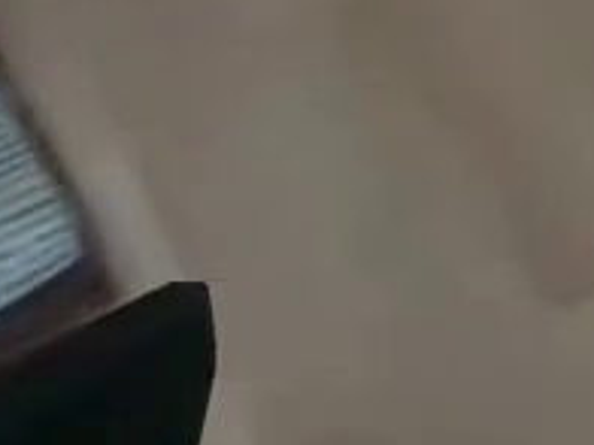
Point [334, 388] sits 0.276 meters from the camera.
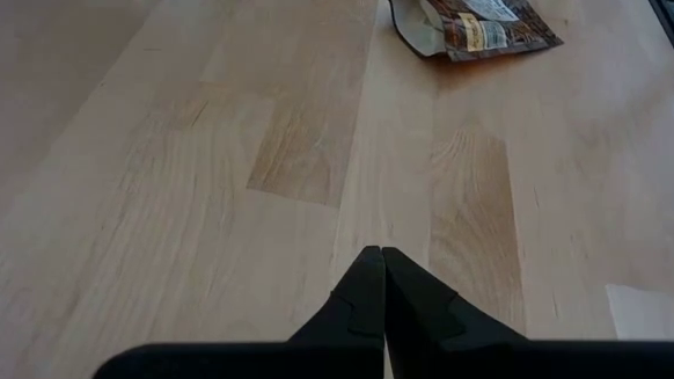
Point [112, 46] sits 0.204 meters from the camera.
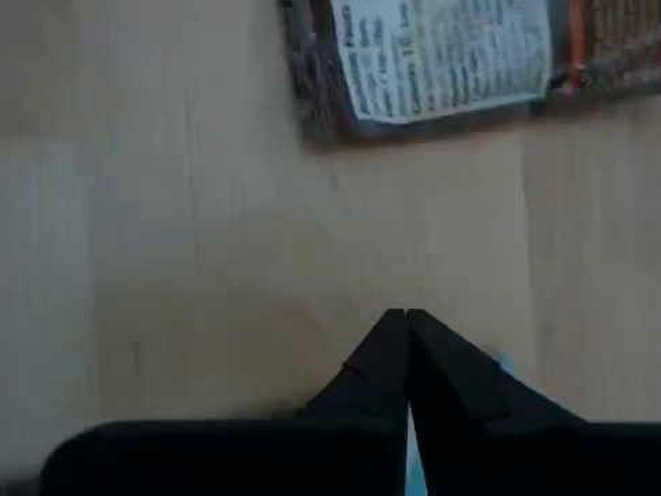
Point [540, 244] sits 0.142 meters from the camera.
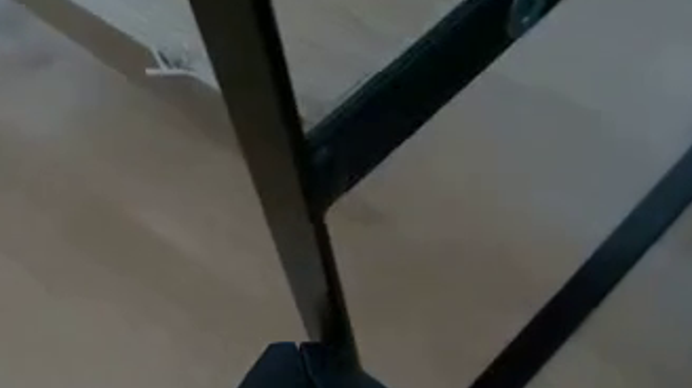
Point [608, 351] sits 0.209 meters from the camera.
